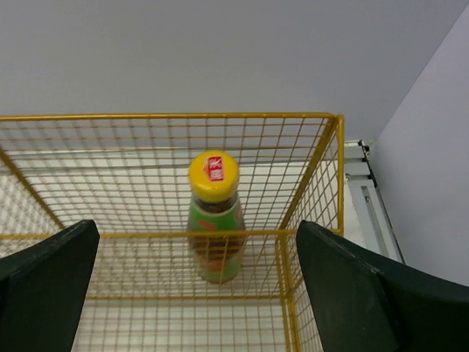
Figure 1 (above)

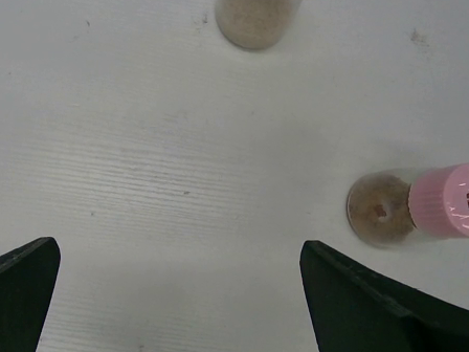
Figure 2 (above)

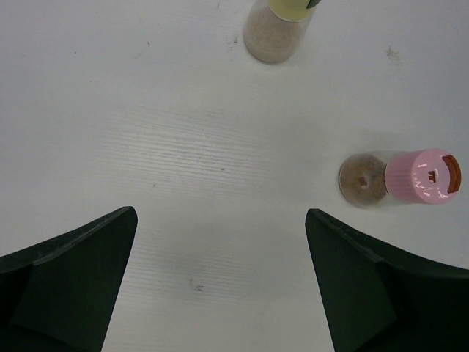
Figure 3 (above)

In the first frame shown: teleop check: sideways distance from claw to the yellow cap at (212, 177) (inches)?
right: 0.4 inches

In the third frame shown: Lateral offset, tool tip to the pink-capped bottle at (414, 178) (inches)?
right: 6.0 inches

